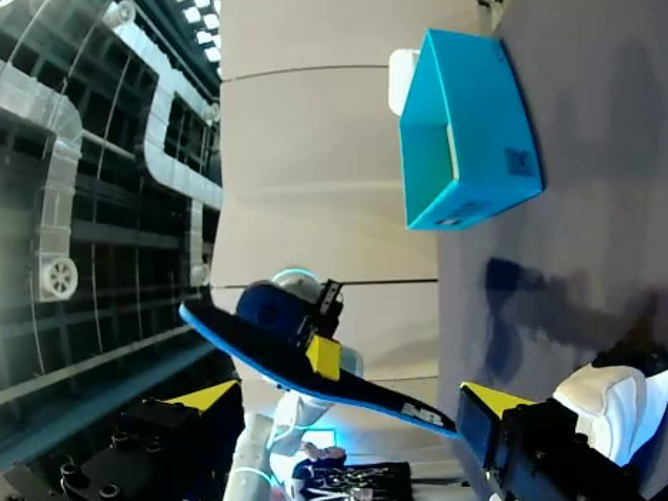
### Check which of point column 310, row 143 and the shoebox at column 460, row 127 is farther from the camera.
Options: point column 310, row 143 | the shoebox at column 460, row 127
point column 310, row 143

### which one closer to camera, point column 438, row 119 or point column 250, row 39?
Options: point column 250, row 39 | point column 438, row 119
point column 438, row 119

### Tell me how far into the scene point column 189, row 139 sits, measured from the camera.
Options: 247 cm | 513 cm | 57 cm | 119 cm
513 cm

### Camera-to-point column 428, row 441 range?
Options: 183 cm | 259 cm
183 cm

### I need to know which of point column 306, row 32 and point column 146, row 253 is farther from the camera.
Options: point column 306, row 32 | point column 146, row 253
point column 146, row 253

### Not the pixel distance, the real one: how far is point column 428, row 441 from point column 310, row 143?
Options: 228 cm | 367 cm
228 cm

